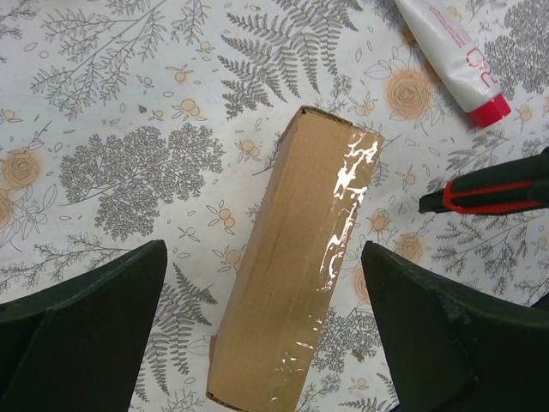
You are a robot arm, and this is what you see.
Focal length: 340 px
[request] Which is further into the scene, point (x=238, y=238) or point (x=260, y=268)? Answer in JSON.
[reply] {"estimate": "point (x=238, y=238)"}
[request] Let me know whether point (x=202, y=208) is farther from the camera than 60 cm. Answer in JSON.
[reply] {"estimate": false}
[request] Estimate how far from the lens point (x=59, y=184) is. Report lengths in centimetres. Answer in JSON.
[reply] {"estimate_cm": 26.7}
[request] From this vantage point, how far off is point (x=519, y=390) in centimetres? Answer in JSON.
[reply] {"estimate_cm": 6.1}
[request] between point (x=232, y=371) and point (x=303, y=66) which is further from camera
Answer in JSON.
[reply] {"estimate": "point (x=303, y=66)"}
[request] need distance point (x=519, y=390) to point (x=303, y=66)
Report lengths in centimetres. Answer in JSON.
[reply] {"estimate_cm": 27.9}
